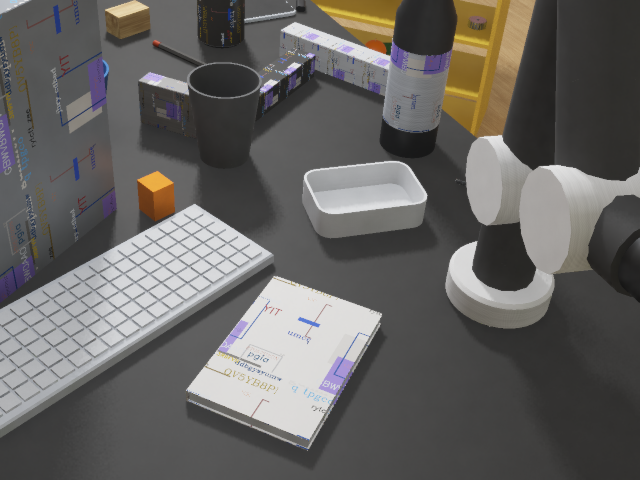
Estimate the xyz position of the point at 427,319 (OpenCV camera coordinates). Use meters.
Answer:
(0.113, 0.084, 0.922)

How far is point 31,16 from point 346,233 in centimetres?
41.8

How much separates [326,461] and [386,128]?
1.711 feet

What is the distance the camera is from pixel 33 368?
2.655 feet

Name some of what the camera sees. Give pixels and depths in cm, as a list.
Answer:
- keyboard (115, 307): 88.3 cm
- block (156, 196): 100.0 cm

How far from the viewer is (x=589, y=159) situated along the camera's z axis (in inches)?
26.64

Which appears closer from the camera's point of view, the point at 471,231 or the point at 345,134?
the point at 471,231

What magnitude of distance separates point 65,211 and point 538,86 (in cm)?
50.9

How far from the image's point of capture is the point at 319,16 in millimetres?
1486

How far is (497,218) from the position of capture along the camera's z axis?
832mm

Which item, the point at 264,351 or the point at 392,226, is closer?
the point at 264,351

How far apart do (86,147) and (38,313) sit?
189mm

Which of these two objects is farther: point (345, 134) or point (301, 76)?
point (301, 76)

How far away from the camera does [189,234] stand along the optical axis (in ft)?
3.224

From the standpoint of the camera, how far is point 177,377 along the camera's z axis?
2.740 feet

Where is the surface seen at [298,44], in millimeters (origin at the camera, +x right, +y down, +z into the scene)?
(-33, -297, 1329)

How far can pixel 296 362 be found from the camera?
84.1 cm

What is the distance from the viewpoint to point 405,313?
36.48 inches
